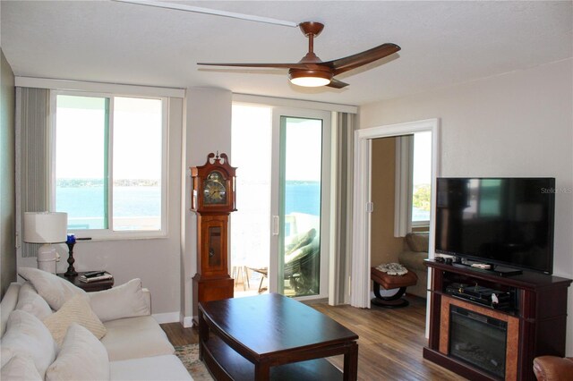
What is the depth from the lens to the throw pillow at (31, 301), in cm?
271.1
